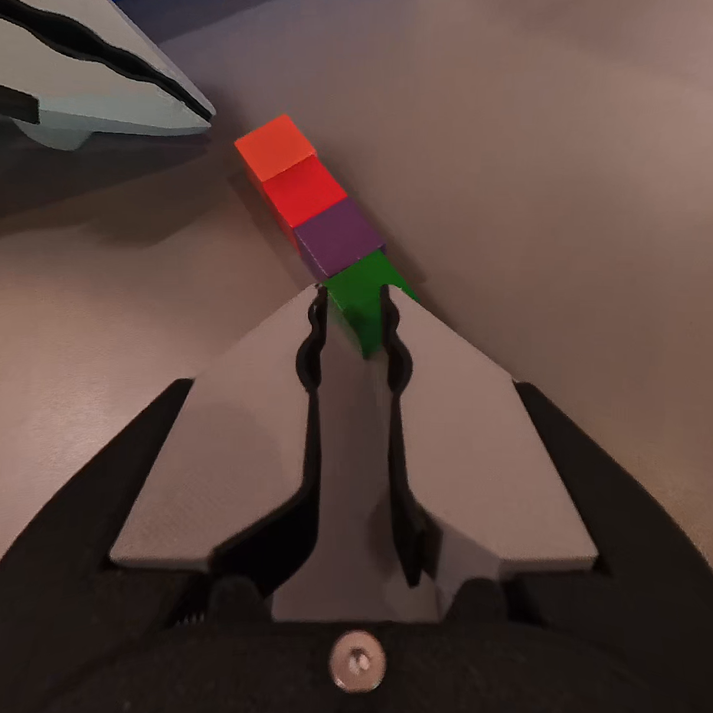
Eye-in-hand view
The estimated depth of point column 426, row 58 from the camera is 23 cm.
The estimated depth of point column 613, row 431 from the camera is 17 cm.
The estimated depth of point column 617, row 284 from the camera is 18 cm.
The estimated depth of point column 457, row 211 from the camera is 20 cm.
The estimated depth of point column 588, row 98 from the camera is 21 cm.
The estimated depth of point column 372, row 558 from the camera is 16 cm.
